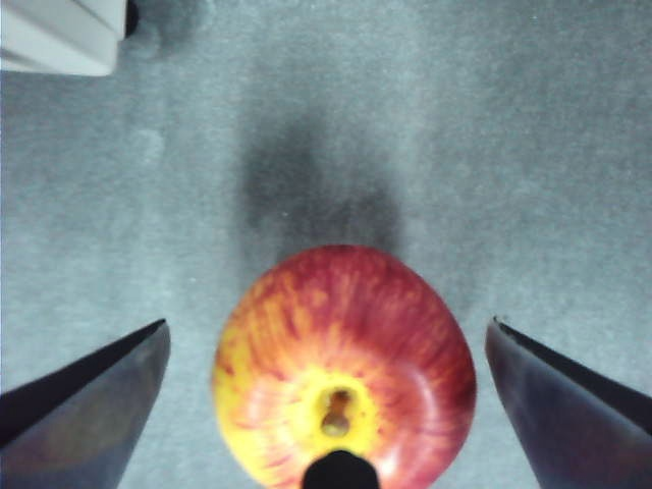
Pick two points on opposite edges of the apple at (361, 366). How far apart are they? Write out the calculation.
True span ~ 6.9 cm
Edge pixels: (213, 366), (473, 366)
Apparent span = 473 - 213 = 260 px
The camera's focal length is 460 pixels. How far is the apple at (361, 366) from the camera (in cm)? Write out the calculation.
Depth = focal length * true span / apparent span = 460 * 6.9 / 260 = 12.2 cm
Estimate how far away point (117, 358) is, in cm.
10.2
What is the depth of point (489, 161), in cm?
17.4
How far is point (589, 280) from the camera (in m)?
0.174
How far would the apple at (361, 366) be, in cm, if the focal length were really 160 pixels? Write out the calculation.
Depth = focal length * true span / apparent span = 160 * 6.9 / 260 = 4.2 cm
